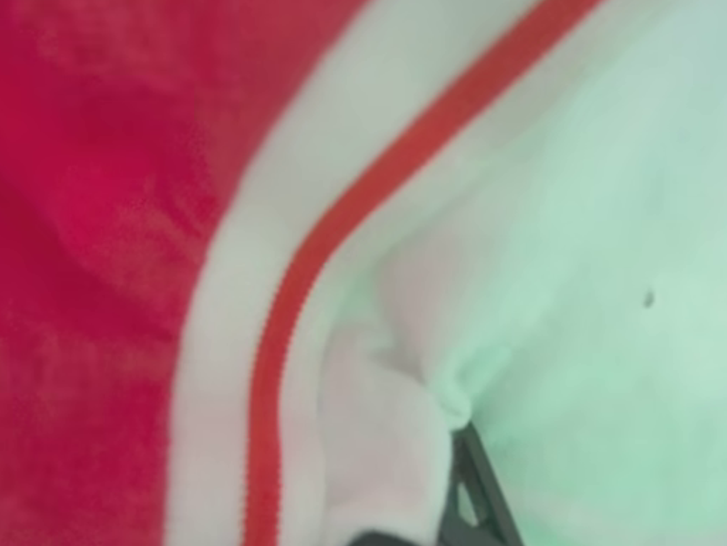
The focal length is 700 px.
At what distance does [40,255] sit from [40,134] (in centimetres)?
1.5

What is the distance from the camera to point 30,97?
90mm

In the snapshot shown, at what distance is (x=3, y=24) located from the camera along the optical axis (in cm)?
9.0

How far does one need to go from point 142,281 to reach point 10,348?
0.057 ft

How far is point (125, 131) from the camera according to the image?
9.1 cm

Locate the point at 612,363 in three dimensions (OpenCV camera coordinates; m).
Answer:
(0.035, 0.013, 0.095)

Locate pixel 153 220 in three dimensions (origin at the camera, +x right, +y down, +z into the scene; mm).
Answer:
(-26, -6, 90)

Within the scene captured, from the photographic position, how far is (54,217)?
0.089 meters

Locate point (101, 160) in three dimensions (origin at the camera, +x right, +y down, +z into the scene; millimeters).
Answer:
(-32, -13, 90)

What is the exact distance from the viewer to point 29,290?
8.8cm

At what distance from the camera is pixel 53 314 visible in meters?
0.088

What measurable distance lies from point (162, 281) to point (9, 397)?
2.3 centimetres

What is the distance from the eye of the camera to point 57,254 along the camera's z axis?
8.9 cm

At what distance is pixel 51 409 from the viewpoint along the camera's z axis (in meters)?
0.087

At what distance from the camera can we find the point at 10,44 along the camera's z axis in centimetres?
9.0
